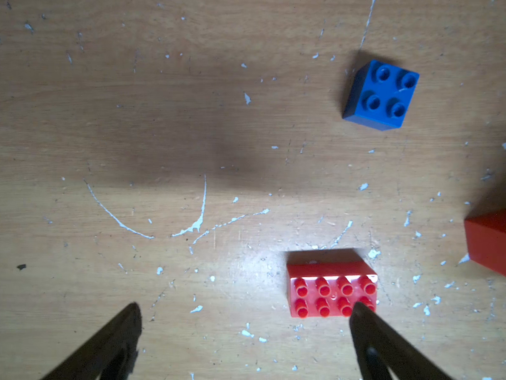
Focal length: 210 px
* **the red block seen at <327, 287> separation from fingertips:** 9 cm
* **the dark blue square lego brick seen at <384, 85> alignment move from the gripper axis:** right: 9 cm and up: 8 cm
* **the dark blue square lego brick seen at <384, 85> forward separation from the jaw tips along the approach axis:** 9 cm
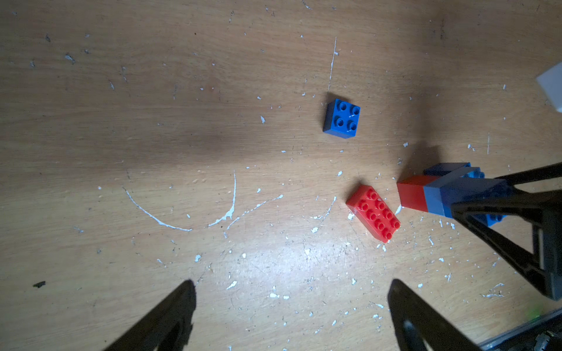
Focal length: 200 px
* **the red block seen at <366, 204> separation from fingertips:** 17 cm
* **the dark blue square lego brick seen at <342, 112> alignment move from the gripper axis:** right: 6 cm and up: 5 cm
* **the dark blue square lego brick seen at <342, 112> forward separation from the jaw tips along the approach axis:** 16 cm
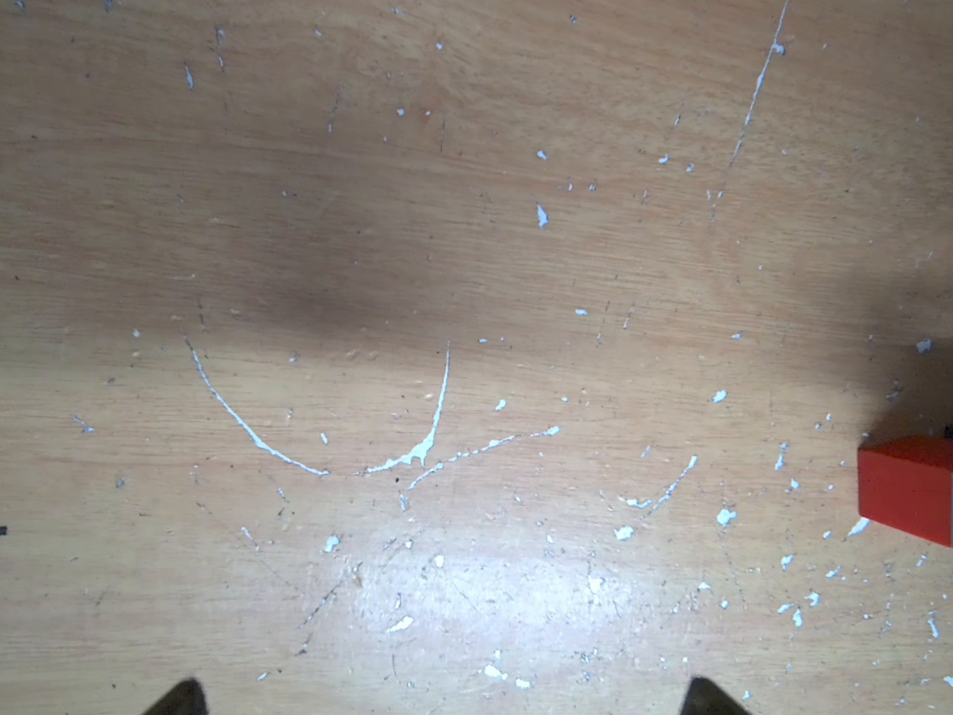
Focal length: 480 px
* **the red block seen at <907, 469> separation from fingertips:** 25 cm
